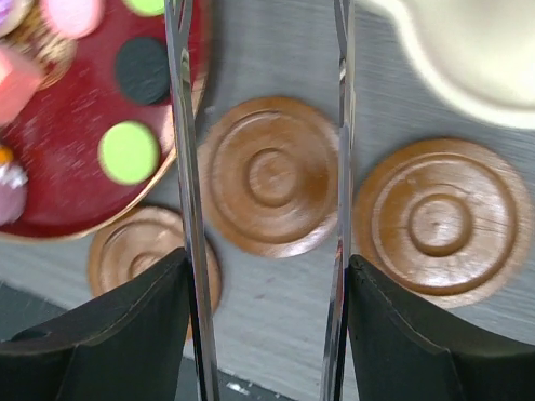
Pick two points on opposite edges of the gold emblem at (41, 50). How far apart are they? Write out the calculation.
Real span ≈ 5.0 cm
Edge pixels: (17, 27), (65, 73)
Span in the image = √((65 - 17)² + (73 - 27)²) = 66 px
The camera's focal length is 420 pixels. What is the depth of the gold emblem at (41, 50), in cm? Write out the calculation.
Depth = focal length · real span / span in the image = 420 · 5.0 / 66 = 31.8 cm
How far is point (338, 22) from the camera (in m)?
0.265
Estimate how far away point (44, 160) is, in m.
0.331
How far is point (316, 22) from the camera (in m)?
0.272
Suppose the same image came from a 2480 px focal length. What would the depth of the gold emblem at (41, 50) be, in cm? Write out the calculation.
Depth = focal length · real span / span in the image = 2480 · 5.0 / 66 = 187.9 cm
